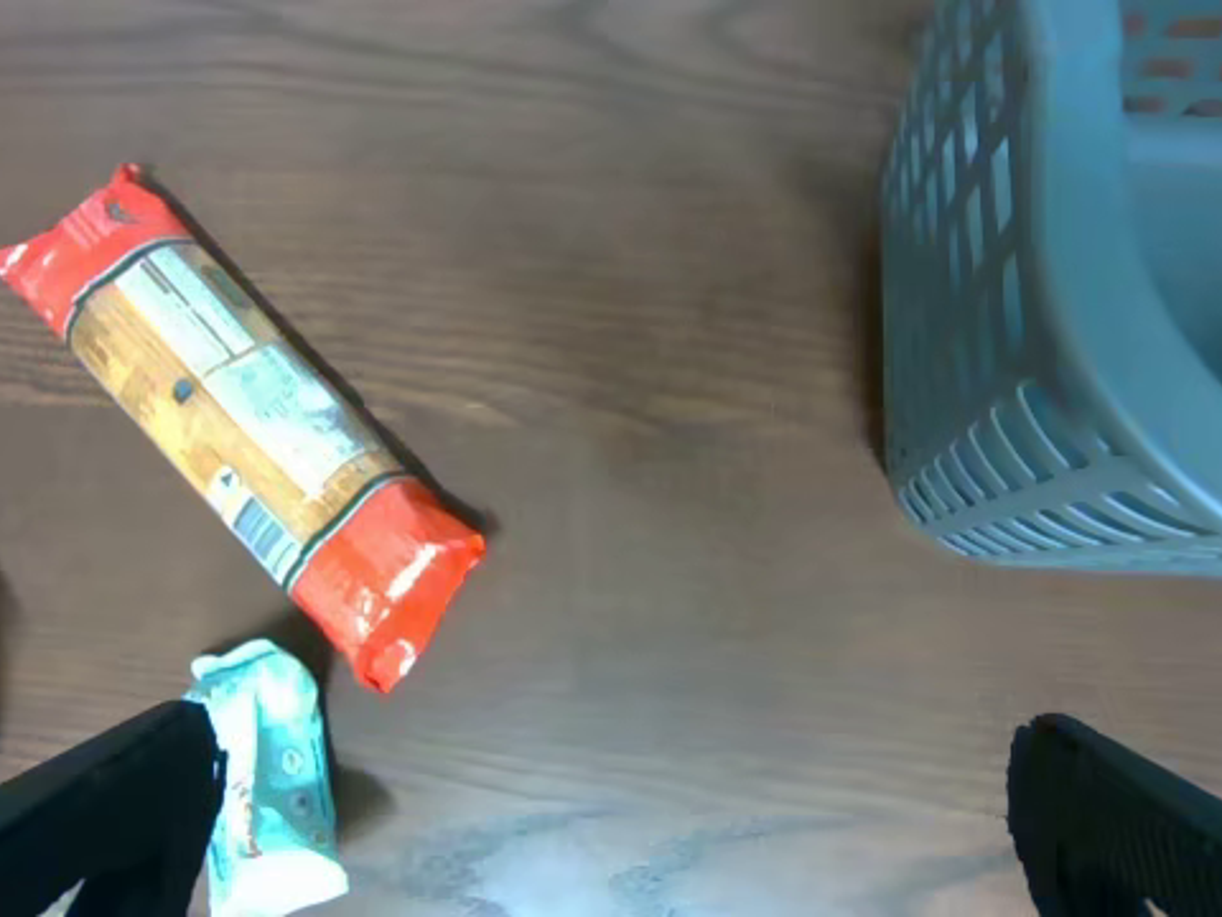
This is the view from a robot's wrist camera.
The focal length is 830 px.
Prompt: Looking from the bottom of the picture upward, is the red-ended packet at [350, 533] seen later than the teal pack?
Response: Yes.

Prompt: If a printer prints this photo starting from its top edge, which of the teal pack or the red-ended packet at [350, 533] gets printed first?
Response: The red-ended packet.

